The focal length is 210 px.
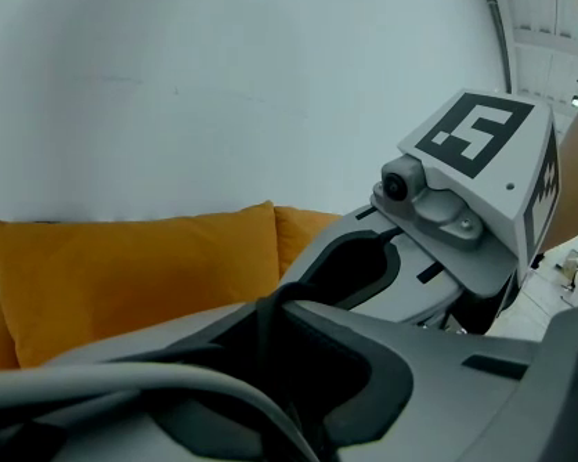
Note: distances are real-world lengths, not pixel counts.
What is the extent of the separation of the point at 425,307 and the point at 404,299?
0.011m

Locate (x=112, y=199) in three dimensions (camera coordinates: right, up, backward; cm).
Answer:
(-34.7, 5.2, -32.6)

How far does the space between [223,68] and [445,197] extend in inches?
16.97

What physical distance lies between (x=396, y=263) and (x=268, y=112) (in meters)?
0.432

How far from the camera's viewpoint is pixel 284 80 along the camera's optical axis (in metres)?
0.403

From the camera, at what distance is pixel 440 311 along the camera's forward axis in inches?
3.83

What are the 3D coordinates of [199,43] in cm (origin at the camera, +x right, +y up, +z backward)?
(-16.2, 34.9, -27.5)

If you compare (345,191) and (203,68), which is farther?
(345,191)

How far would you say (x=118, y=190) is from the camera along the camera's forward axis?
1.063 feet

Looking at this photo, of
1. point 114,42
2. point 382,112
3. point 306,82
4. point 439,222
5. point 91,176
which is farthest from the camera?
point 382,112

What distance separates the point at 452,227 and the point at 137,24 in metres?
0.500

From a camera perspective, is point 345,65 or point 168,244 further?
point 345,65

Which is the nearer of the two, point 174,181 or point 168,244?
point 168,244

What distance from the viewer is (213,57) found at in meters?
0.302

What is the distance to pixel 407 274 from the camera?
10.6cm

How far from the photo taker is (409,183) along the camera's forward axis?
0.108 m

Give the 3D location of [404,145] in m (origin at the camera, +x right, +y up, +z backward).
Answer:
(0.075, 0.052, -0.120)

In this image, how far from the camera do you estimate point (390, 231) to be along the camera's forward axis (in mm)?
131

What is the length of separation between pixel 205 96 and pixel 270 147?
0.615 ft

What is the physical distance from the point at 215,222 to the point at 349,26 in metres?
0.619

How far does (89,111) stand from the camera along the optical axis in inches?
9.01

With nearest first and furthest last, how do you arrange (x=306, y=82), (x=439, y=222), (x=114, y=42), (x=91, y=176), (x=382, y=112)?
1. (x=439, y=222)
2. (x=114, y=42)
3. (x=91, y=176)
4. (x=306, y=82)
5. (x=382, y=112)

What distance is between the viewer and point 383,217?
0.462ft
